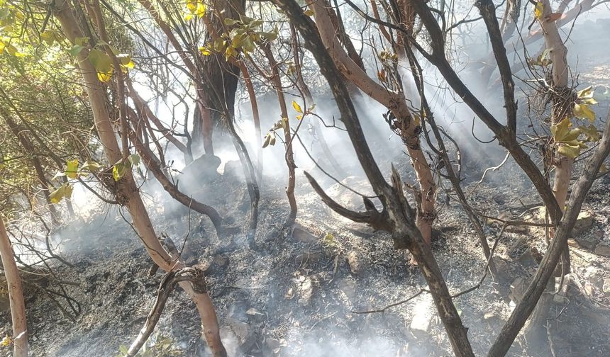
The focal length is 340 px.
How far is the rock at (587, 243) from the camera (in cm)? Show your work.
Endpoints: (577, 242), (599, 240)
True size ≈ 19.4 cm
Apparent size = √((599 - 577)² + (242 - 240)²) = 22 px
Distance = focal length × true size / apparent size = 340 × 19.4 / 22 = 299.8 cm
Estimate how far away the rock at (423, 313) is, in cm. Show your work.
Endpoints: (428, 293), (416, 337)
True size ≈ 36.3 cm
Apparent size = √((428 - 416)² + (337 - 293)²) = 46 px
Distance = focal length × true size / apparent size = 340 × 36.3 / 46 = 268.3 cm
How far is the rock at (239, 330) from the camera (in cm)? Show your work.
Endpoints: (229, 318), (244, 343)
True size ≈ 26.3 cm
Apparent size = √((244 - 229)² + (343 - 318)²) = 29 px
Distance = focal length × true size / apparent size = 340 × 26.3 / 29 = 308.3 cm
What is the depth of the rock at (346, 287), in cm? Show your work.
Endpoints: (348, 277), (348, 298)
True size ≈ 21.3 cm
Apparent size = 298 - 277 = 21 px
Distance = focal length × true size / apparent size = 340 × 21.3 / 21 = 344.9 cm
